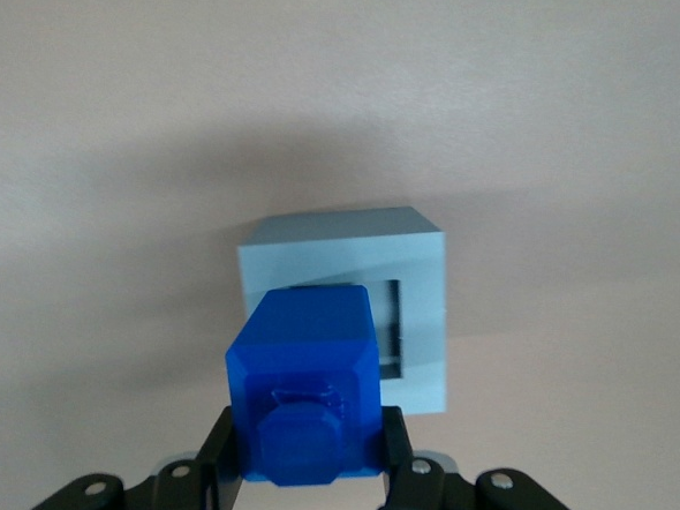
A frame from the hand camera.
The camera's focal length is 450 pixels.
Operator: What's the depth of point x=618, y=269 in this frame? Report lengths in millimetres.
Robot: 285 mm from the camera.
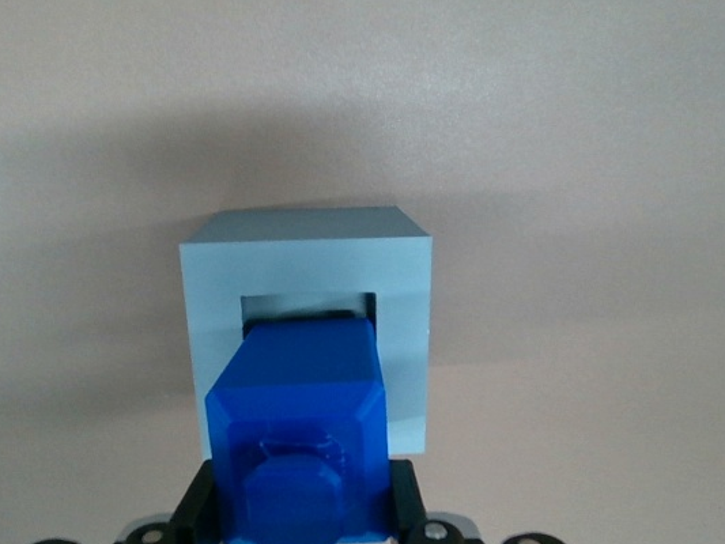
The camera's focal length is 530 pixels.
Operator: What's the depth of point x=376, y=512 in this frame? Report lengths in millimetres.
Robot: 127 mm from the camera.
